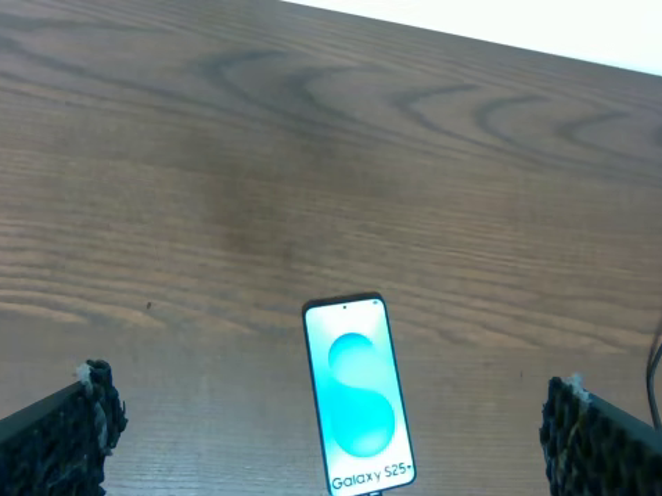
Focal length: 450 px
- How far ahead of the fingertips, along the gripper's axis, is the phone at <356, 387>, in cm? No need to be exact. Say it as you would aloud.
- Twenty-two centimetres
